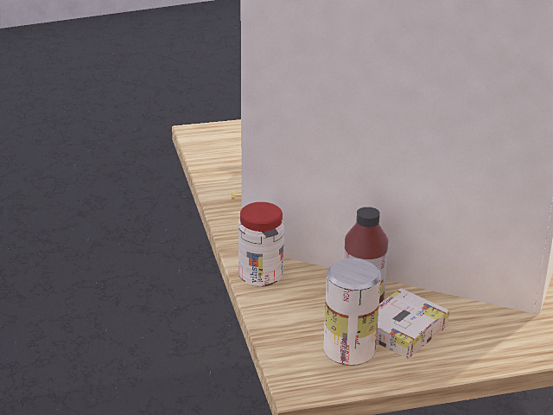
(1) what is the distance from camera to point (103, 201) minus the distance to the box at (409, 322)
Give it in m. Round it. Answer in a sentence.
Solution: Behind the box at (409, 322), at a greater camera distance, sits point (103, 201), by 1.7 metres.
(2) what is the distance from camera to point (111, 166) minus the distance to the can at (352, 311)
Give it in m. Round it. Answer in a sentence.
Solution: Behind the can at (352, 311), at a greater camera distance, sits point (111, 166), by 1.9 metres.
(3) Does the jar at (261, 244) fall at a range of less than 3 metres from the camera?
Solution: Yes
(4) Between point (435, 134) and point (114, 376), what's closest to the camera? Answer in a sentence.
Solution: Comparing point (435, 134) and point (114, 376), the smaller distance from the camera belongs to point (435, 134).
(5) Find the real distance, not the image one, between the jar at (261, 244) and the box at (409, 322). Give it in m. Round it. Answer in a sentence.
Solution: The straight-line distance between the jar at (261, 244) and the box at (409, 322) is 0.2 metres.
(6) depth of point (307, 73)
Give it in m. Round it. Answer in a sentence.
Solution: Relative to the camera, point (307, 73) sits at a depth of 1.4 metres.
(7) How far does the camera sit from point (477, 178) in m? Round it. Answer in a sentence.
Solution: The camera sees point (477, 178) at a depth of 1.4 metres.
